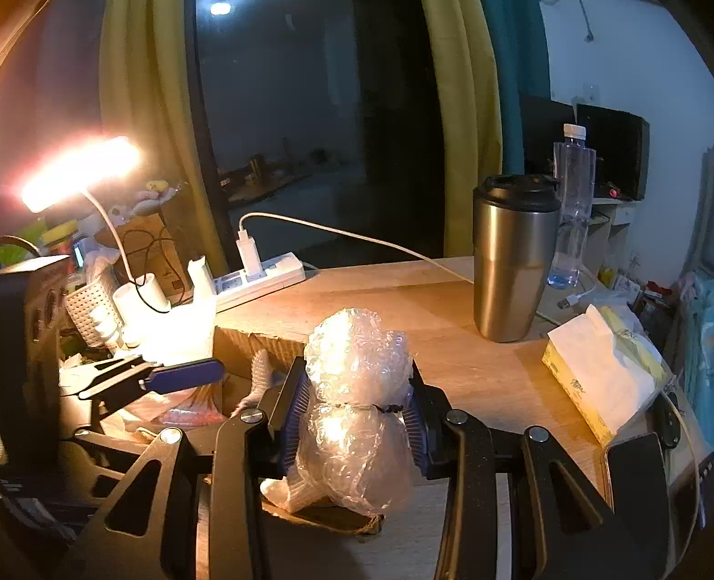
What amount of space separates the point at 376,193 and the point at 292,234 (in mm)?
283

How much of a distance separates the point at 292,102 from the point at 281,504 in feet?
2.708

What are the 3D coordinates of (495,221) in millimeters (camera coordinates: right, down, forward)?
(120, -59, 215)

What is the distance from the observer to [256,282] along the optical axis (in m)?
0.415

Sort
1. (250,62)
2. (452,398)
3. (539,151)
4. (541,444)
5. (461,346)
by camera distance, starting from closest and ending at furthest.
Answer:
(541,444)
(452,398)
(461,346)
(250,62)
(539,151)

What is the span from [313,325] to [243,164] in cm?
54.2

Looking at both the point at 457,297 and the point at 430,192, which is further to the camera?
the point at 430,192

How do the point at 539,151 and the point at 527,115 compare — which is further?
the point at 539,151

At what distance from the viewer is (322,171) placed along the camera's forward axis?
2.427 feet

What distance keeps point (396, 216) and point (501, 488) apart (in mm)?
812

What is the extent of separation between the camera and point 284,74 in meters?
0.583

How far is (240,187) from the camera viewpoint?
0.678 metres

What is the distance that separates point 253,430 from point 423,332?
0.266 metres

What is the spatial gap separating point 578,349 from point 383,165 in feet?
2.413

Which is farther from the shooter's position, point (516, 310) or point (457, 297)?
point (457, 297)

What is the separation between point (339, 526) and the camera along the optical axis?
14.5 centimetres

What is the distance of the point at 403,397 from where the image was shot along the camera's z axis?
91 mm

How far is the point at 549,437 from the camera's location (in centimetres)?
6.1

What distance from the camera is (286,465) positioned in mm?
68

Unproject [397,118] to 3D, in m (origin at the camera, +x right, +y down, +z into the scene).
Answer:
(0.121, -0.508, 0.710)

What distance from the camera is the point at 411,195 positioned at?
839 mm

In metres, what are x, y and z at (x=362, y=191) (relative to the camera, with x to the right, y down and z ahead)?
(0.018, -0.295, 0.800)

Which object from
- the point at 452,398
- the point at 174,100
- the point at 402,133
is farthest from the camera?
the point at 402,133
